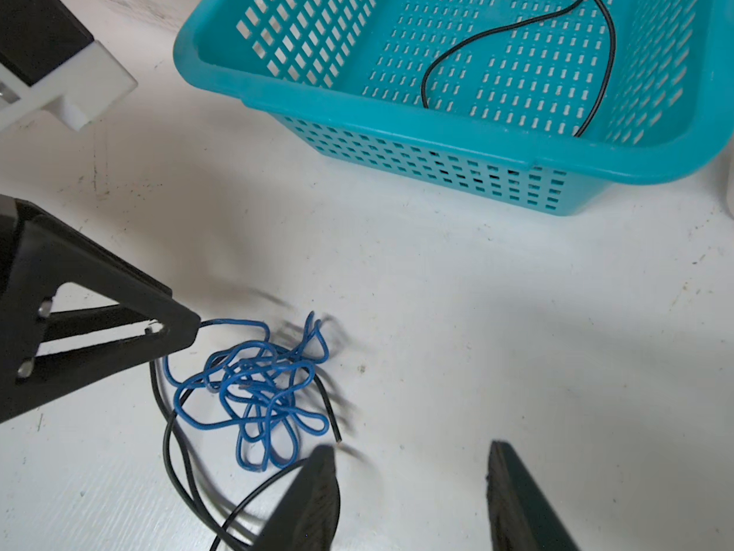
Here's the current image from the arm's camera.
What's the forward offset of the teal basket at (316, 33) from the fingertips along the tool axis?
25.5 centimetres

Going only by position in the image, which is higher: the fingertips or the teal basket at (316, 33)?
the teal basket at (316, 33)

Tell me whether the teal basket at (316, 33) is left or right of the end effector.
left

